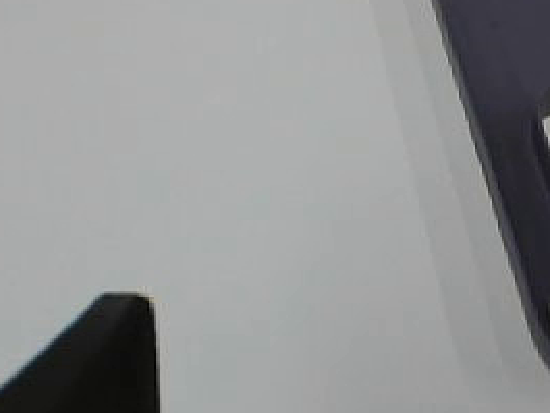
What's the range from the camera to pixel 175,3? In inches, please. -> 21.7
Judging by depth only, is pixel 44,214 nearer to the viewer than pixel 507,316? Write 1 for yes and 0 for no. -> 0
Please tell me the depth of pixel 474,189 as seen from the camera. In inches, please. -> 17.7
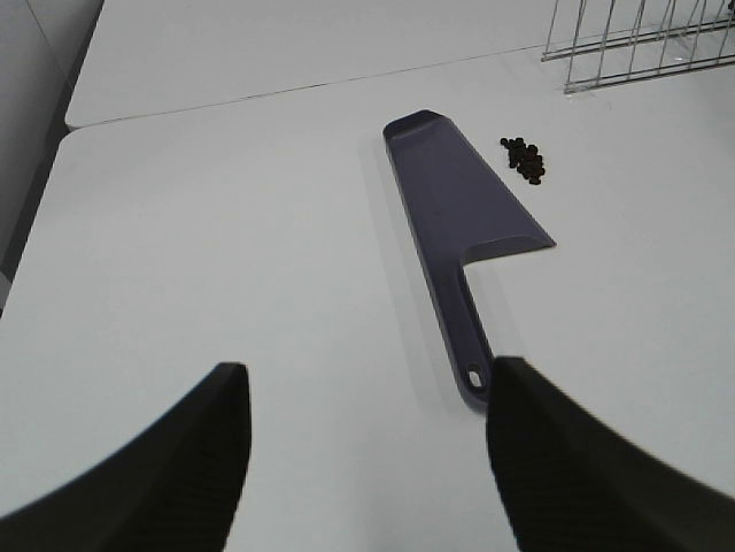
What's the range from the camera to pixel 485,227? In inches, please. -> 19.8
Judging by depth only, is pixel 303,107 nearer to the viewer than pixel 519,484? Write 1 for yes and 0 for no. -> 0
Please tell me the depth of pixel 588,182 as seen from the camera. In inches, please. -> 21.0
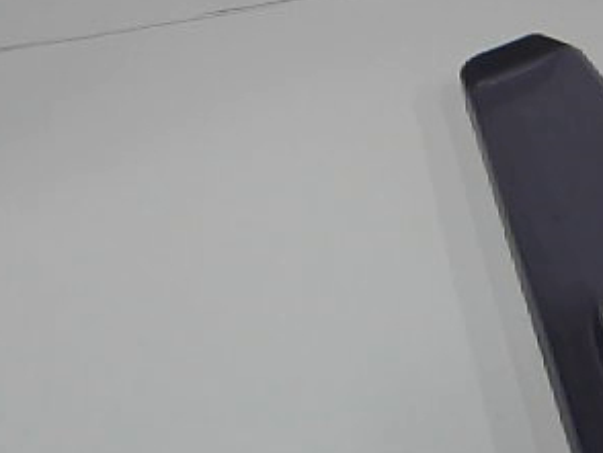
What's the range from the camera to pixel 497,35? In inches, please. -> 24.9
Judging by depth only, is pixel 483,335 nearer to the viewer than pixel 320,195? Write 1 for yes and 0 for no. -> 1
Please tell me the depth of pixel 392,277 as seen from the camera. In inches, please. -> 19.8
